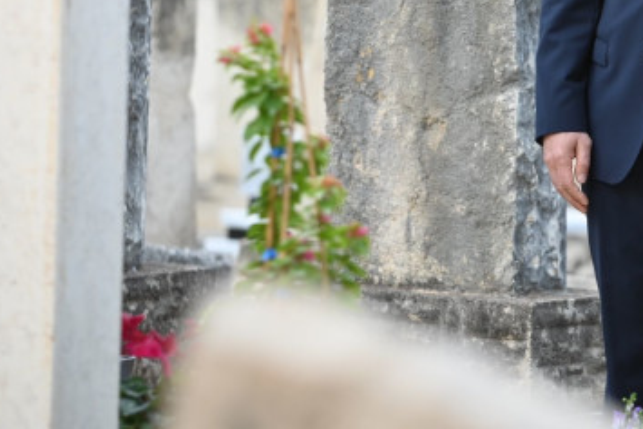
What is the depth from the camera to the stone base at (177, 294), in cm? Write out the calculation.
Opposite edges: (124, 272), (231, 272)
Physical size across the view ~ 27.5 cm
Apparent size = 231 - 124 = 107 px
Focal length ~ 4020 px
Depth = focal length * physical size / apparent size = 4020 * 27.5 / 107 = 1033.2 cm
